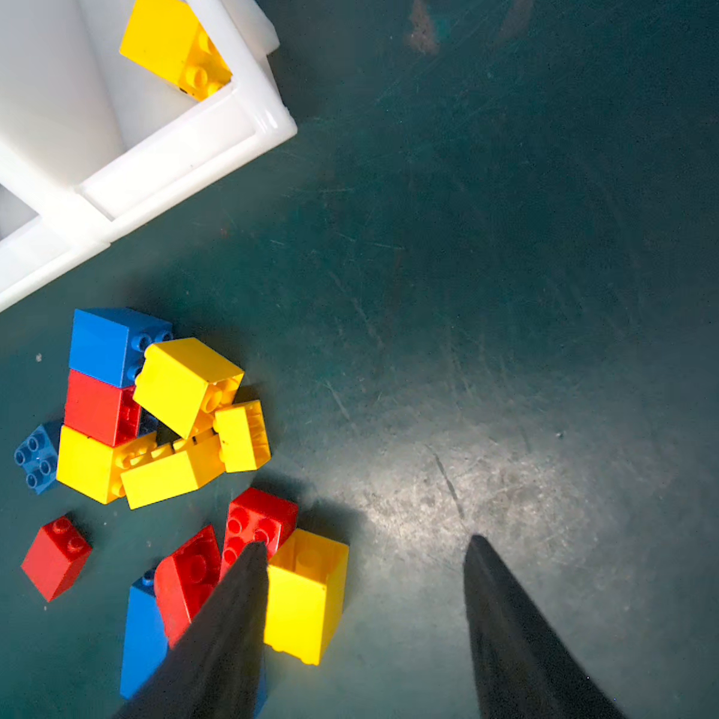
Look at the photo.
In a top-to-bottom list of what's in the photo, would the yellow lego located at <308, 562> be placed ahead of the blue brick located at <112, 335>? Format: JSON

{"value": "no"}

A lid slides in horizontally and hides the blue brick located at <112, 335> only after hiding the yellow lego located at <308, 562>. From which side of the image does it enter: right or left? Format: JSON

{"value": "right"}

Once the image is turned upside down by a half-turn rotation, is the yellow lego located at <308, 562> on the right or left of the square yellow plastic brick located at <93, 462>? Format: JSON

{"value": "left"}

Which of left or right would make the claim 'the square yellow plastic brick located at <93, 462> isn't on the gripper's ___' the truth, judging by the camera view? Format: JSON

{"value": "right"}

